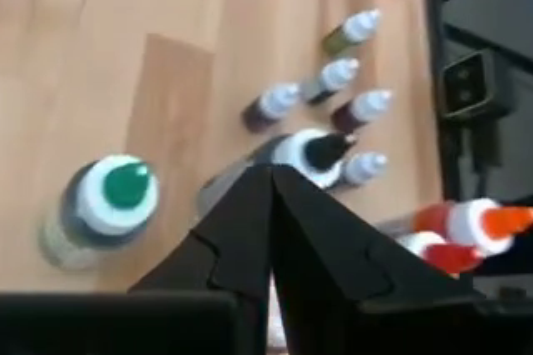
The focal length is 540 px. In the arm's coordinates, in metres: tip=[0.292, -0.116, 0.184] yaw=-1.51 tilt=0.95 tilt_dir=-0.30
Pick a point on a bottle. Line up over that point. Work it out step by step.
Bottle: at (107, 209)
Going straight down, the gripper lands at: (72, 314)
Error right in the image ≈ -0.011 m (as if seen from straight overhead; perspective puts the point's pixel right of the landing spot)
Error up in the image ≈ 0.025 m
Image right, in the arm's axes = (cos(yaw), sin(yaw)) = (cos(-1.51), sin(-1.51)) = (0.061, -0.998)
Image up, in the arm's axes = (-sin(yaw), cos(yaw)) = (0.998, 0.061)
Move = error right × image right + error up × image up = -0.011 × (0.061, -0.998) + 0.025 × (0.998, 0.061) = (0.024, 0.013) m
Goal = tip + move = (0.292, -0.116) + (0.024, 0.013) = (0.316, -0.103) m
Distance to move = √(0.024² + 0.013²) = 0.027 m
Lined up before the move (within 0.02 m)? 0.027 ≥ 0.02, so no
